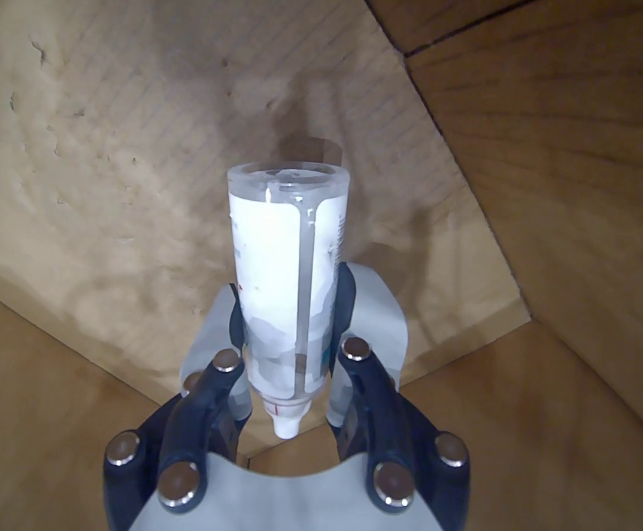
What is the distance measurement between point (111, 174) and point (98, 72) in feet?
0.125

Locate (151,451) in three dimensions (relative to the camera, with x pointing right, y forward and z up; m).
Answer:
(-0.041, 0.065, -0.045)

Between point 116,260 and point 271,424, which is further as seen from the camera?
point 271,424

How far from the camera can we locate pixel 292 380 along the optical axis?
0.352ft

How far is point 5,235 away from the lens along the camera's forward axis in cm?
12.4

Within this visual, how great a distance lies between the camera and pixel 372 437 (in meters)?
0.067

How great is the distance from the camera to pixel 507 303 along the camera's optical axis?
15.5cm

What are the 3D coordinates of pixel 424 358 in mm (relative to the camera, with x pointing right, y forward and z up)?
(59, 170, -56)

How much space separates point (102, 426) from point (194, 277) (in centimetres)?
10.3

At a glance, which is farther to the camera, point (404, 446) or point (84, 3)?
point (84, 3)

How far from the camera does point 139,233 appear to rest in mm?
129

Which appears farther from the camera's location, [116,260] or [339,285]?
[116,260]

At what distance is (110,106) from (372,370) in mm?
133

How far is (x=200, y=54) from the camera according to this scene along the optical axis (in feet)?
0.325

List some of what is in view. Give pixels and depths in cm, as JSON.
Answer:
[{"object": "white bottle", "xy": [284, 269], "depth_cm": 9.0}]

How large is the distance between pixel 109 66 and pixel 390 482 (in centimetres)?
15.2

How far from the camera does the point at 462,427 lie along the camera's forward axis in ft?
0.483

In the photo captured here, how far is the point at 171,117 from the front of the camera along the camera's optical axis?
0.354 ft
